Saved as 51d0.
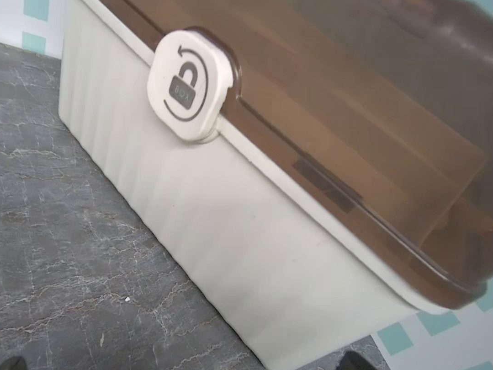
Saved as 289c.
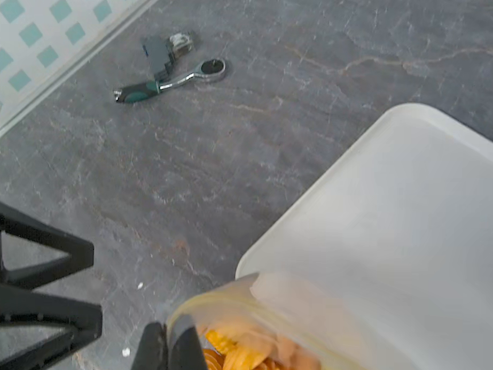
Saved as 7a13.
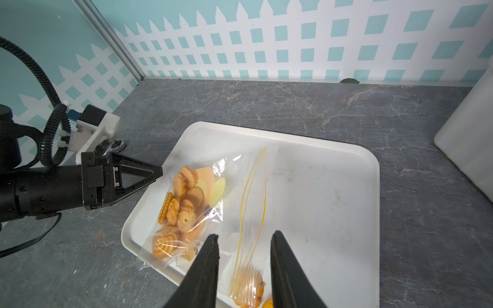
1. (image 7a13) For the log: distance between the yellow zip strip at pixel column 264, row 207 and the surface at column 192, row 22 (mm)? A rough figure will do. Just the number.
485
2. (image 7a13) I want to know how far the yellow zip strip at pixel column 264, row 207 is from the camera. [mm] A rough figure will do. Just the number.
280
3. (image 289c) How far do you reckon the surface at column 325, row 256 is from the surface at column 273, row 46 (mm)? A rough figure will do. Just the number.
253
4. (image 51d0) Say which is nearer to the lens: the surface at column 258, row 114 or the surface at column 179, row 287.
surface at column 258, row 114
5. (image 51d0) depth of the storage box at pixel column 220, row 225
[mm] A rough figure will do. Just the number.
200
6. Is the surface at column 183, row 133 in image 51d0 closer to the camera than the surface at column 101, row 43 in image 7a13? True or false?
true
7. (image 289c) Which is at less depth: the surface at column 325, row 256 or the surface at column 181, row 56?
surface at column 325, row 256
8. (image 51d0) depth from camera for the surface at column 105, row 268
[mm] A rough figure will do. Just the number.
218
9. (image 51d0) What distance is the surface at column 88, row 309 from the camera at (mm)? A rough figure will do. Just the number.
190
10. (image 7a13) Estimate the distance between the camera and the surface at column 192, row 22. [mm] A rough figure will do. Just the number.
472
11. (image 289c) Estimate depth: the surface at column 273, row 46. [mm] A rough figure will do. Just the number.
477
